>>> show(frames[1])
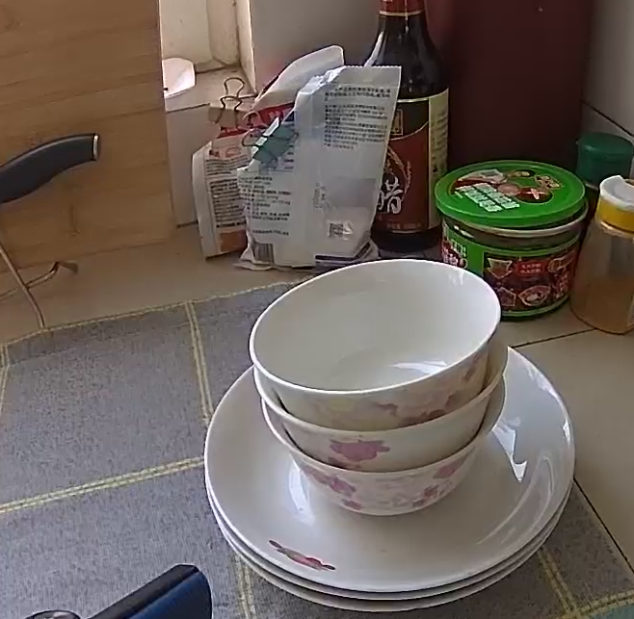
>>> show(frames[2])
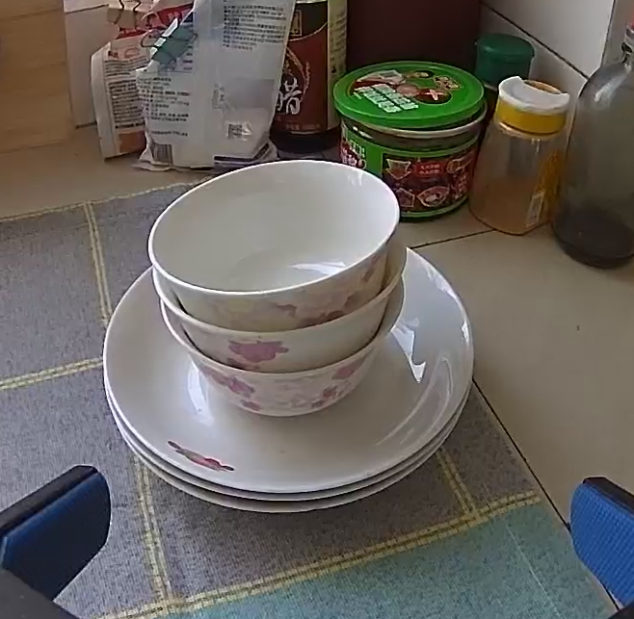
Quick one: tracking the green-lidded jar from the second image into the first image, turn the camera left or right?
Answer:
right
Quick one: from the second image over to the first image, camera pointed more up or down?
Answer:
up
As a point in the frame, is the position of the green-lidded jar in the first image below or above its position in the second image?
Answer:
below
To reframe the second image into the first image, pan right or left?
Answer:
left
